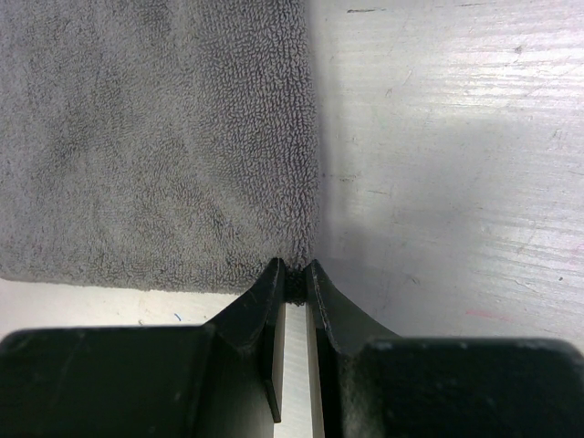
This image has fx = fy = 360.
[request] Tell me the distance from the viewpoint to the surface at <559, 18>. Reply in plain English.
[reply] Looks like 10.4 cm.
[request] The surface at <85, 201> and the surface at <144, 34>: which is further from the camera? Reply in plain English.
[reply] The farther one is the surface at <85, 201>.
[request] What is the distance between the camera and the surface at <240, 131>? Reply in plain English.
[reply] I'd say 14.5 cm.
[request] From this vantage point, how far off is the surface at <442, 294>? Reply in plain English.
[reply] Depth: 13.7 cm.
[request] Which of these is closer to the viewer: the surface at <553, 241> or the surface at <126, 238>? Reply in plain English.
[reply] The surface at <553, 241> is closer to the camera.
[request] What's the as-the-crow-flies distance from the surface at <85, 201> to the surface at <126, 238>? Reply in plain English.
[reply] Somewhere around 3.3 cm.
